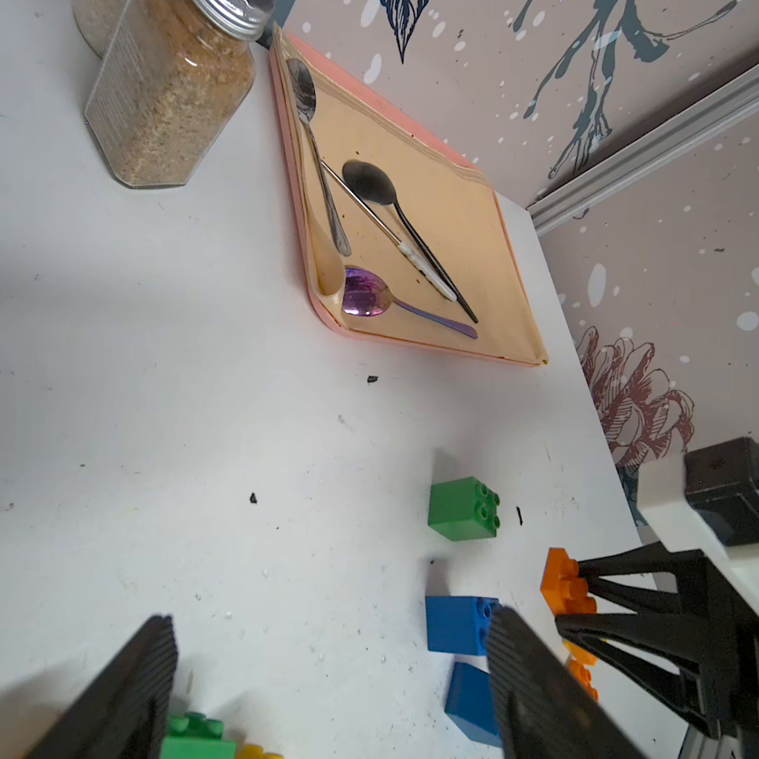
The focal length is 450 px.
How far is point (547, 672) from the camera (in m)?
0.074
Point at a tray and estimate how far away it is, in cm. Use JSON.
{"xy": [470, 223], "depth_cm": 54.1}
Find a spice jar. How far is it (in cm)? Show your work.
Pixel: (168, 106)
Edge pixels: (102, 60), (242, 101)
Size in the image = √((242 − 102)² + (101 − 60)²) = 146 px
Actual size ≈ 6.9 cm
Depth = focal length × actual size / size in the image = 450 × 6.9 / 146 = 21.3 cm
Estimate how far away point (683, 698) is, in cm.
19.6
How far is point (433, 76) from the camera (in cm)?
51.6
